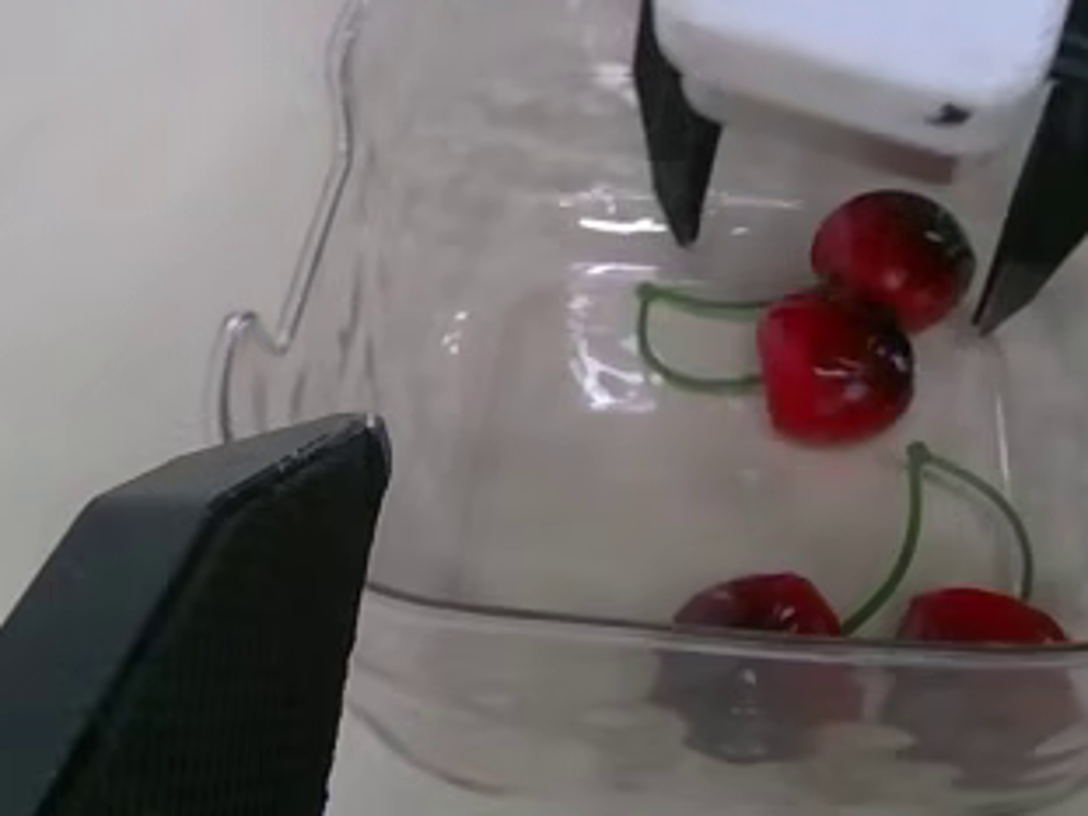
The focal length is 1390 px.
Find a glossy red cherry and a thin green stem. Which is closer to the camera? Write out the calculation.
Glossy red cherry: at (893, 250), depth ≈ 26.4 cm
Thin green stem: at (645, 295), depth ≈ 29.1 cm
Comparison: 26.4 < 29.1
Answer: glossy red cherry
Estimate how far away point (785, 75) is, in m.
0.151
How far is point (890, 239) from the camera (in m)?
0.265
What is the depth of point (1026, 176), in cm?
24.1
